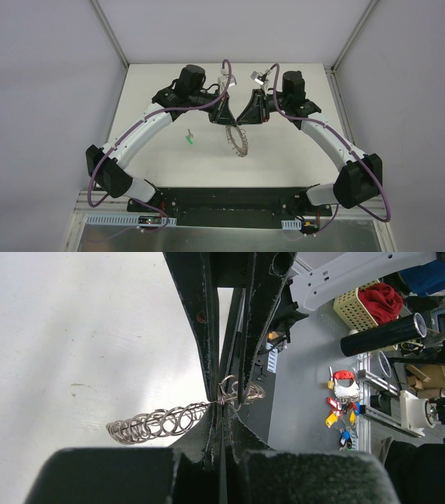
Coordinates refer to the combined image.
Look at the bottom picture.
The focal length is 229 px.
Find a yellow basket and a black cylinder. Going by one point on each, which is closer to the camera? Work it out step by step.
Yellow basket: pixel (359, 307), depth ≈ 72.9 cm
Black cylinder: pixel (383, 336), depth ≈ 65.8 cm
Comparison: 65.8 < 72.9
Answer: black cylinder
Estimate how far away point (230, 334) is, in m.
0.520
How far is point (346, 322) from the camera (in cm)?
79.4
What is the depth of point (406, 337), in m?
0.618
